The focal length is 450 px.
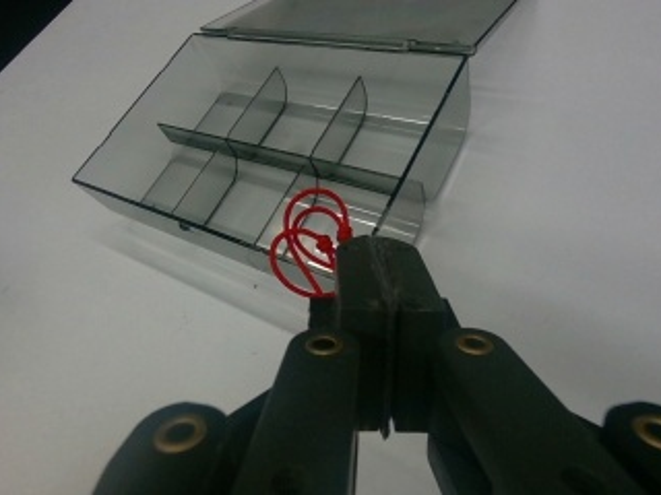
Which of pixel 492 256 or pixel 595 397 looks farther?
pixel 492 256

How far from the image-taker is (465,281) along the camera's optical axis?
0.641ft

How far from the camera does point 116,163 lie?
0.867ft

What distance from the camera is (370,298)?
82 mm

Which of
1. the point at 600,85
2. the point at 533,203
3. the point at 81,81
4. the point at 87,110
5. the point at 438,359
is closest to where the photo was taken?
the point at 438,359

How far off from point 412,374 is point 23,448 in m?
0.236

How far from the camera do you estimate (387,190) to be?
8.55 inches

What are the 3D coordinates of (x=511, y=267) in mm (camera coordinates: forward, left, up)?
(193, -78, -9)

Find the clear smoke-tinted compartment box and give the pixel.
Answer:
[279,145]

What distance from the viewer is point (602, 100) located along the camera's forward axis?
220mm

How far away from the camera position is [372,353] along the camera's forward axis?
3.14 inches

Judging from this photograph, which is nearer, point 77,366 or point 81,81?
point 77,366

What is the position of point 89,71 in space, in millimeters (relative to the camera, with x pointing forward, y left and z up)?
(400, 215, 158)

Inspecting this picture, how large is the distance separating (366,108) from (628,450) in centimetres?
22.9

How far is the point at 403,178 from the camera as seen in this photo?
0.578ft

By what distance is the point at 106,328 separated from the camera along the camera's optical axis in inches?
9.68

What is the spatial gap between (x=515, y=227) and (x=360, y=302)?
14.5 centimetres

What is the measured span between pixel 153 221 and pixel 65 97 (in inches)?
9.24
